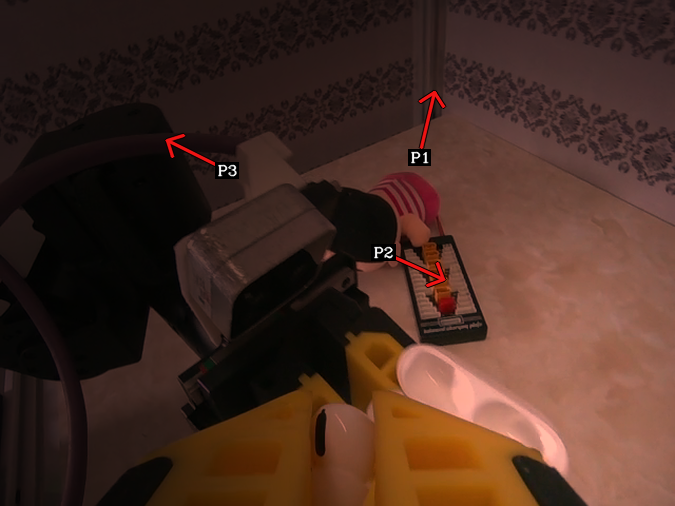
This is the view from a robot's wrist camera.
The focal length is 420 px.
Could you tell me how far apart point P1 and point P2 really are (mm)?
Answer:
451
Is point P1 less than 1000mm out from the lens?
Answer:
Yes
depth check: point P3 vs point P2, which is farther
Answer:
point P2
